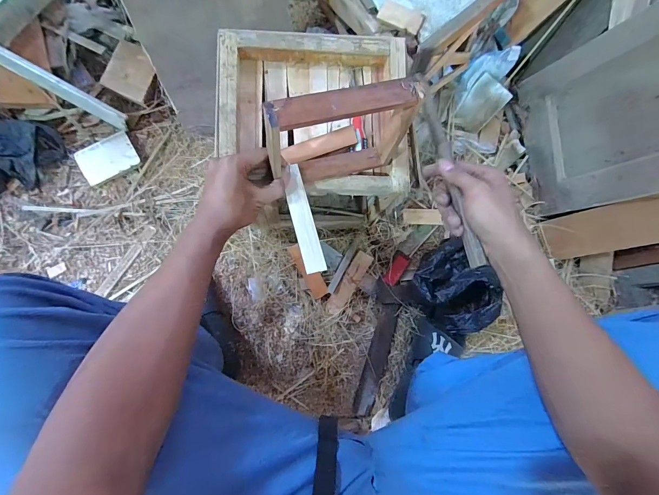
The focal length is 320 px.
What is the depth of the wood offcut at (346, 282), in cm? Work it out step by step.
Opposite edges: (368, 254), (330, 314)
True span ≈ 15.4 cm
Span in pixels = sqrt((368 - 330)^2 + (314 - 254)^2) = 71 px
Depth = focal length * true span / span in pixels = 320 * 15.4 / 71 = 69.4 cm
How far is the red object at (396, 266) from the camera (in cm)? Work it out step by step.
Opposite edges: (405, 254), (386, 284)
True span ≈ 7.9 cm
Span in pixels = sqrt((405 - 386)^2 + (284 - 254)^2) = 36 px
Depth = focal length * true span / span in pixels = 320 * 7.9 / 36 = 70.2 cm
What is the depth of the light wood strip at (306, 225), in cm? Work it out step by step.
Opposite edges: (287, 166), (317, 272)
True span ≈ 14.9 cm
Span in pixels = sqrt((317 - 287)^2 + (272 - 166)^2) = 110 px
Depth = focal length * true span / span in pixels = 320 * 14.9 / 110 = 43.3 cm
